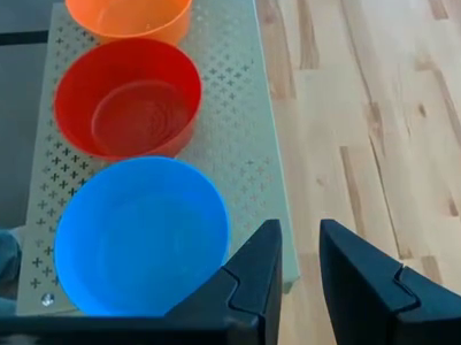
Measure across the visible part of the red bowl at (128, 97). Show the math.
Real size ≈ 11.5 cm
Edges: (55, 100), (200, 100)
Apparent size = 200 - 55 = 145 px
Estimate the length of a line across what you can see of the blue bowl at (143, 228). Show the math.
Real size ≈ 11.5 cm
Edges: (56, 236), (229, 236)
Apparent size = 229 - 56 = 173 px
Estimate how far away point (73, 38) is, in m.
0.381
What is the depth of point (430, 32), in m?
0.581
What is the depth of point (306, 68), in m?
0.545
